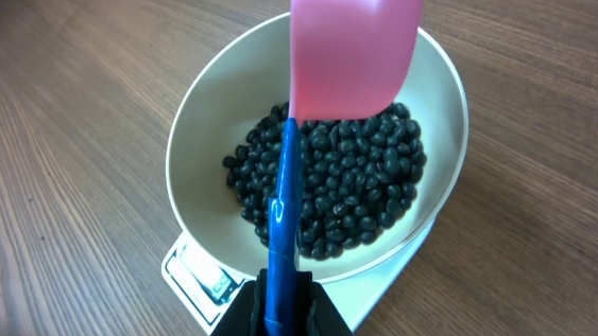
The z-distance from the camera to pixel (339, 70) is 10.8 centimeters.
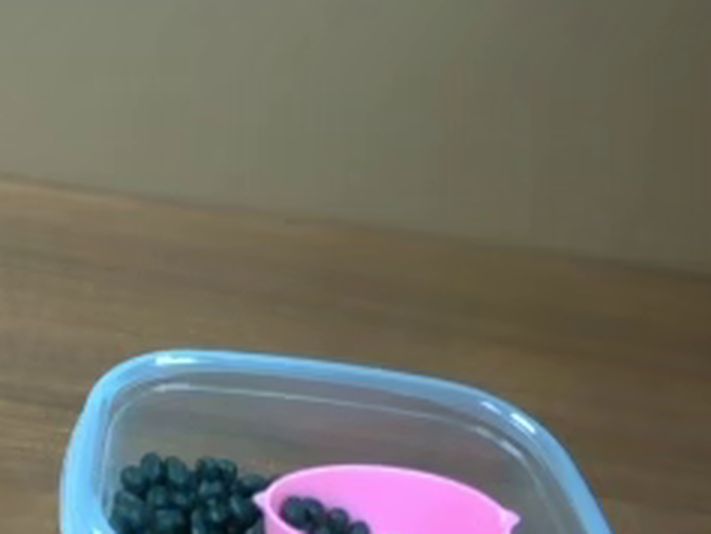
The z-distance from the camera to pixel (496, 505) is 31.8 centimeters.
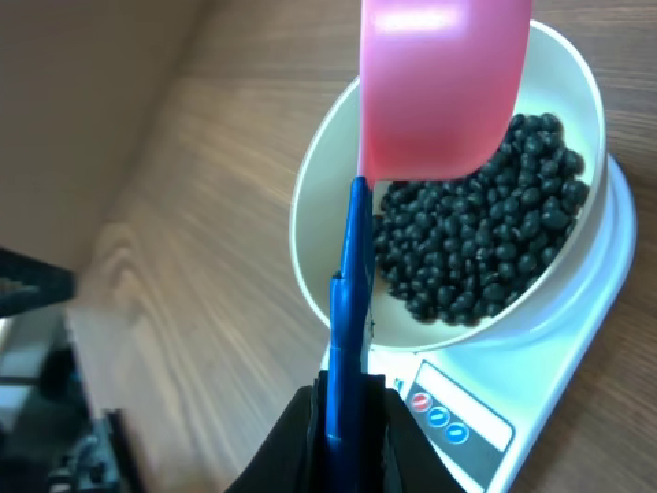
The z-distance from the camera to pixel (307, 238) is 26.5 centimeters.
